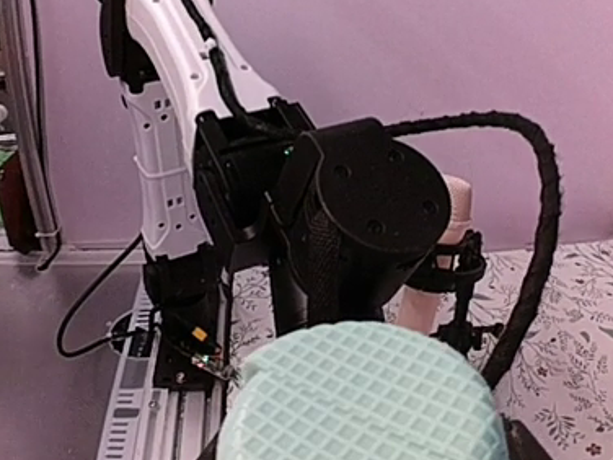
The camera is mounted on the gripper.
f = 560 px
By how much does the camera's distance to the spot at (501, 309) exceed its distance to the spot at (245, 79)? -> 0.390m.
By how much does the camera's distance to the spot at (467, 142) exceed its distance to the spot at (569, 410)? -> 0.269m.
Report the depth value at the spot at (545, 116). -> 0.808m.
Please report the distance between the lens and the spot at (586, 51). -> 0.754m.
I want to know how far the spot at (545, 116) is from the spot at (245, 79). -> 0.635m.
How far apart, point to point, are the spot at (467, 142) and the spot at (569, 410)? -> 0.440m.
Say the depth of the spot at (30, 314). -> 0.717m.
